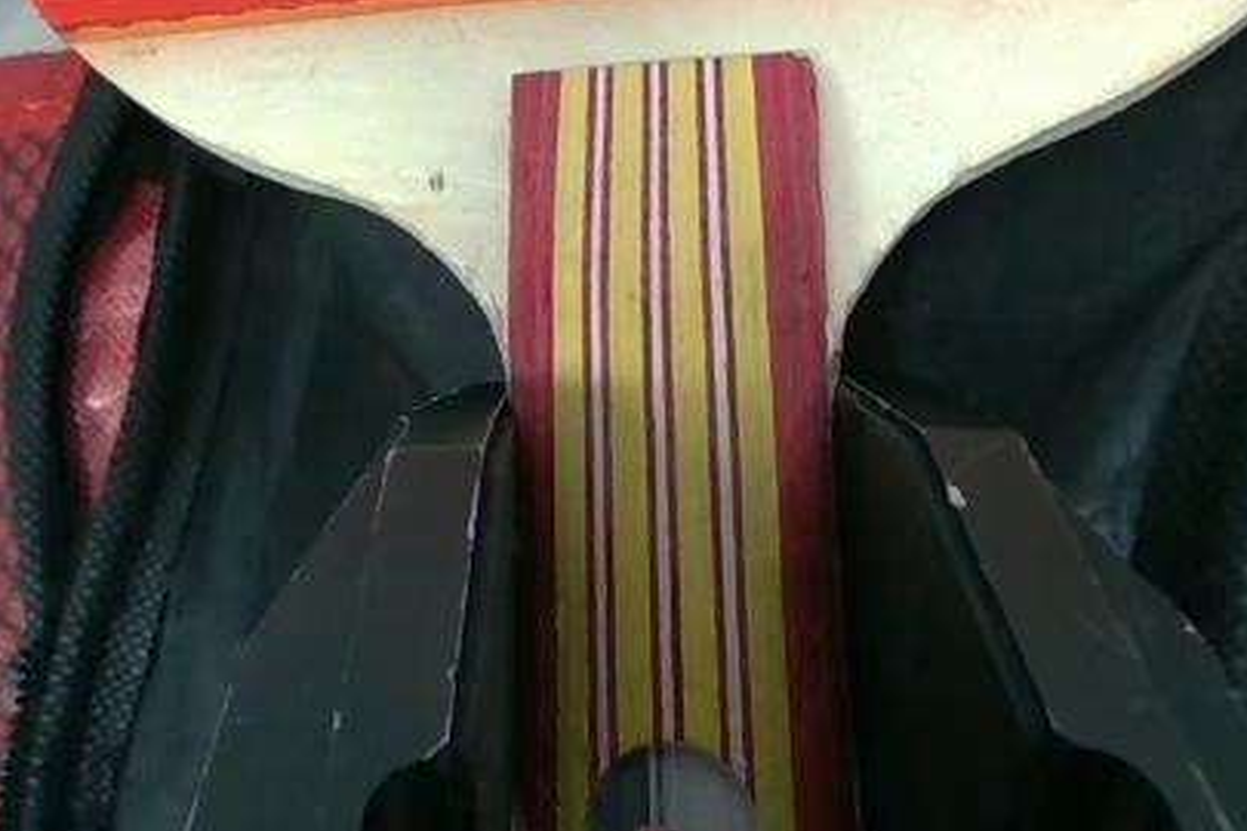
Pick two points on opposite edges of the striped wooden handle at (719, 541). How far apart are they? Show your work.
True size ≈ 2.0 cm
Endpoints: (535, 543), (827, 541)
Size in pixels = √((827 − 535)² + (543 − 541)²) = 292 px
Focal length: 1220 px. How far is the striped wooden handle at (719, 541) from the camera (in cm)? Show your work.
Depth = focal length × true size ÷ size in pixels = 1220 × 2.0 ÷ 292 = 8.4 cm
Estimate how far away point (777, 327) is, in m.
0.087
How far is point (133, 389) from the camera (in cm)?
11.2
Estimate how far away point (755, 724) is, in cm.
8.1
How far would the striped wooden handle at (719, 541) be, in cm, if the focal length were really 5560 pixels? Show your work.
Depth = focal length × true size ÷ size in pixels = 5560 × 2.0 ÷ 292 = 38.1 cm
